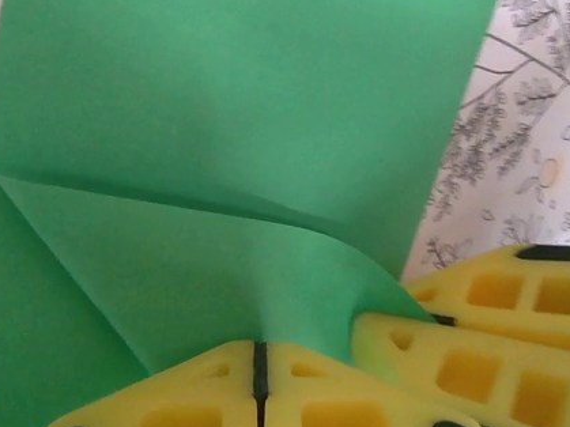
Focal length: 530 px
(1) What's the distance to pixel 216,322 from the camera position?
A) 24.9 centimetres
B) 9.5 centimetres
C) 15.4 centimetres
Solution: B
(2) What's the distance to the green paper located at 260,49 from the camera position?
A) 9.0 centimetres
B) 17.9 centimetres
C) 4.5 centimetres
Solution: A
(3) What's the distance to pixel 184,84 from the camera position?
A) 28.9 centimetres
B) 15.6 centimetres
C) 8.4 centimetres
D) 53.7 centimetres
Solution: C
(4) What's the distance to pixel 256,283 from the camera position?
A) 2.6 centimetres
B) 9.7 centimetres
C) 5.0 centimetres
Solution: B
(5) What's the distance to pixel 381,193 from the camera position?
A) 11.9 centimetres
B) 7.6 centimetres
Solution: A
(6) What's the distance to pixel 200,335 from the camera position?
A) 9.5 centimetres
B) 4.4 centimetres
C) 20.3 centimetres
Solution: A
